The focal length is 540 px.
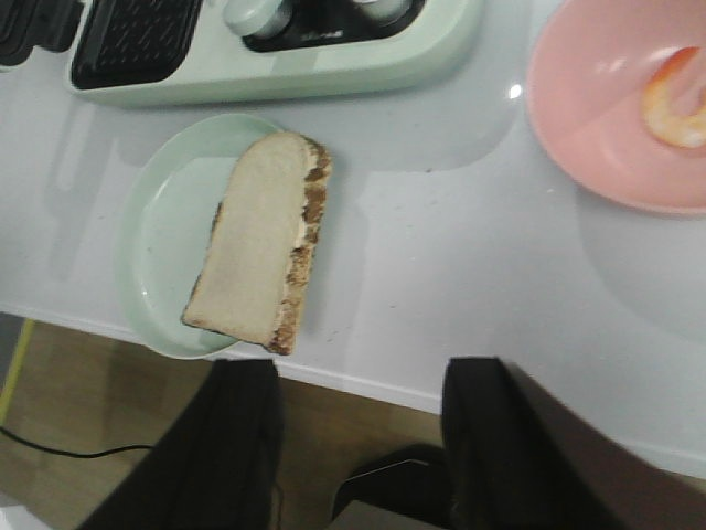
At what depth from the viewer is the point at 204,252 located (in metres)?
0.415

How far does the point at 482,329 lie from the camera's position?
0.306m

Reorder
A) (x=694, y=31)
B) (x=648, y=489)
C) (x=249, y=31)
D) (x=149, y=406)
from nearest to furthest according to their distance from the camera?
(x=648, y=489)
(x=694, y=31)
(x=249, y=31)
(x=149, y=406)

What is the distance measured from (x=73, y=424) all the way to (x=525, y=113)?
1.698m

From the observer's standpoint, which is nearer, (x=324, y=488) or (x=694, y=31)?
(x=694, y=31)

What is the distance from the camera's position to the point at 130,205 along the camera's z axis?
44.4cm

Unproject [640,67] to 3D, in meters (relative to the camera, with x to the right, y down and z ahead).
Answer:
(0.153, -0.097, 0.289)

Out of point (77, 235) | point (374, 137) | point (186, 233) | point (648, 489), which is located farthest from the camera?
point (77, 235)

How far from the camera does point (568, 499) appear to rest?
2.93 inches

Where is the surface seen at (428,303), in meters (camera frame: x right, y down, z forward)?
(0.047, 0.030, 0.326)

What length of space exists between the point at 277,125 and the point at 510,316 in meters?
0.230

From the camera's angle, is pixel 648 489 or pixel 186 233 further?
pixel 186 233

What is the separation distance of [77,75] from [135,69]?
69 millimetres

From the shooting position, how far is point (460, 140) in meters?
0.346

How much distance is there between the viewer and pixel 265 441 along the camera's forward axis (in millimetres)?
98

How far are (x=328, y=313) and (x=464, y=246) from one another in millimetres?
99

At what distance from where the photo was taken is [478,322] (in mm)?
308

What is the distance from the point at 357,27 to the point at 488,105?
94 millimetres

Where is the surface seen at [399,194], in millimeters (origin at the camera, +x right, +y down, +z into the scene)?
(33, -38, 355)

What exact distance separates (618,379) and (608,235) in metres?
0.074

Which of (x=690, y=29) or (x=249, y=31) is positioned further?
(x=249, y=31)

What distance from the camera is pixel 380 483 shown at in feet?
3.309

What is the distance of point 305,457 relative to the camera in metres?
1.238
